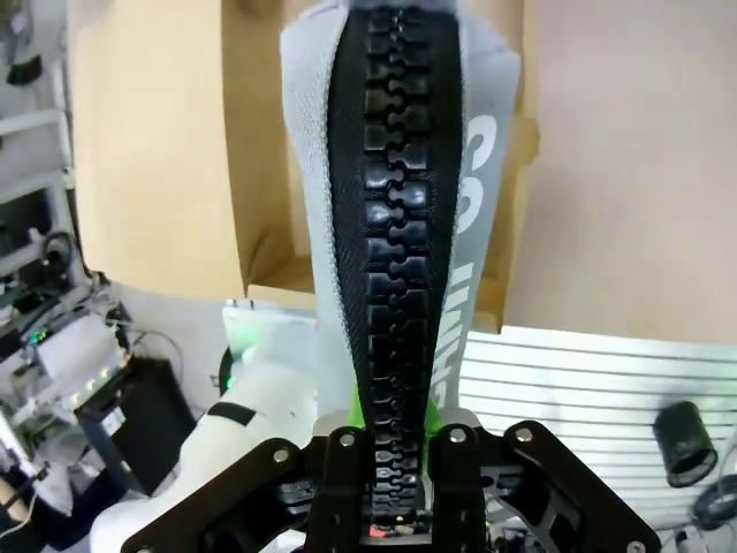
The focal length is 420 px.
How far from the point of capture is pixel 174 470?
1.942m

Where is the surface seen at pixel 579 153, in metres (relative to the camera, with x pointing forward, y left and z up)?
(0.271, -0.155, 0.097)

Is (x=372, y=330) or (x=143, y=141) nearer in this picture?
(x=372, y=330)

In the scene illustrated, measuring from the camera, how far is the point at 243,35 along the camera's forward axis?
236mm

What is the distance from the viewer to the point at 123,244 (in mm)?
316

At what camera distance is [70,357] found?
5.494 feet

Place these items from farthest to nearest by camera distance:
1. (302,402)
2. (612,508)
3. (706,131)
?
(302,402) > (706,131) > (612,508)

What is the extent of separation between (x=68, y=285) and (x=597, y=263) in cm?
210.3

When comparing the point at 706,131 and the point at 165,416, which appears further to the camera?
the point at 165,416

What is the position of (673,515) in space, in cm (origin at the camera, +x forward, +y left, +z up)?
(55.0, -57.3, -42.9)

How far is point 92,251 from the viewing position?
0.340 m

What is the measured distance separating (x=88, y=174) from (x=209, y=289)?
6.82 inches

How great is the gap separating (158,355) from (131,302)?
1.009 feet

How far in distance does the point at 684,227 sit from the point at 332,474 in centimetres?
32.5

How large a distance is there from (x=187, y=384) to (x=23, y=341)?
0.884m

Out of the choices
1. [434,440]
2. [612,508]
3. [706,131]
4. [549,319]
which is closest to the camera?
[612,508]

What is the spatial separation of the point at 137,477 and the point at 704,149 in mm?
2143

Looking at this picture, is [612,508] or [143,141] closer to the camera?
[612,508]

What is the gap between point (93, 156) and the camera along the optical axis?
0.998ft

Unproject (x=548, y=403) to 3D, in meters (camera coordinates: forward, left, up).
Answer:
(0.533, -0.252, -0.163)

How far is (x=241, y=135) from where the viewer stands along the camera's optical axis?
10.33 inches

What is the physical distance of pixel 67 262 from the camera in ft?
5.176

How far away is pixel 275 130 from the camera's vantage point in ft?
0.999
